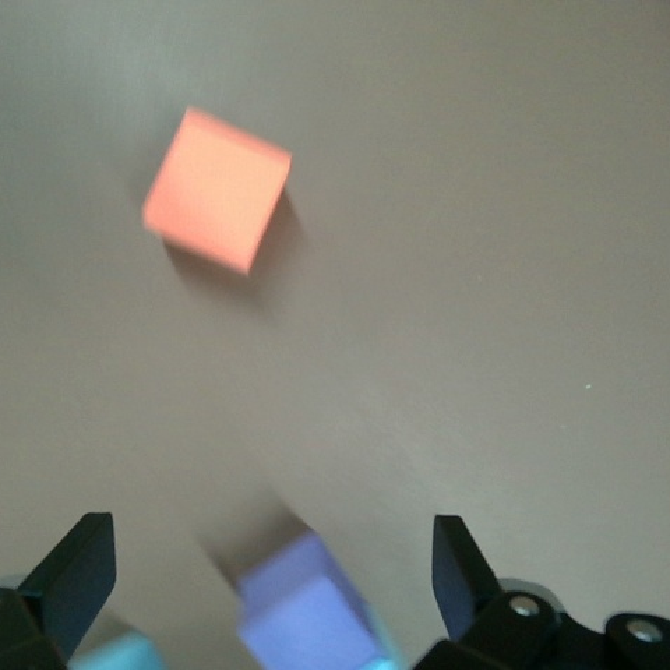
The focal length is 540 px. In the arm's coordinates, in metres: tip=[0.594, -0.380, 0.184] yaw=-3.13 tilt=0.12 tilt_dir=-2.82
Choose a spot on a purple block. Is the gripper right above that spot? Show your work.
Purple block: pixel (304, 614)
Spot straight below the gripper: (258, 422)
Gap right in the picture ≈ 0.023 m
Gap up in the picture ≈ -0.100 m
Picture right, in the arm's axes = (cos(yaw), sin(yaw)) = (cos(-3.13), sin(-3.13)) = (-1.000, -0.012)
Picture up, in the arm's axes = (-sin(yaw), cos(yaw)) = (0.012, -1.000)
Move = gap right × picture right + gap up × picture up = 0.023 × (-1.000, -0.012) + (-0.100) × (0.012, -1.000) = (-0.024, 0.100) m
New position = tip + move = (0.594, -0.380) + (-0.024, 0.100) = (0.570, -0.280) m
Distance to move = √((-0.024)² + 0.100²) = 0.103 m
Lined up (within 0.02 m)? 0.103 ≥ 0.02, so no
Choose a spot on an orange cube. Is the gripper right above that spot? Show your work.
Orange cube: pixel (221, 180)
Spot straight below the gripper: (258, 422)
Gap right in the picture ≈ -0.017 m
Gap up in the picture ≈ 0.139 m
Picture right, in the arm's axes = (cos(yaw), sin(yaw)) = (cos(-3.13), sin(-3.13)) = (-1.000, -0.012)
Picture up, in the arm's axes = (-sin(yaw), cos(yaw)) = (0.012, -1.000)
Move = gap right × picture right + gap up × picture up = -0.017 × (-1.000, -0.012) + 0.139 × (0.012, -1.000) = (0.019, -0.139) m
New position = tip + move = (0.594, -0.380) + (0.019, -0.139) = (0.613, -0.519) m
Distance to move = √(0.019² + (-0.139)²) = 0.140 m
Lined up (within 0.02 m)? 0.140 ≥ 0.02, so no
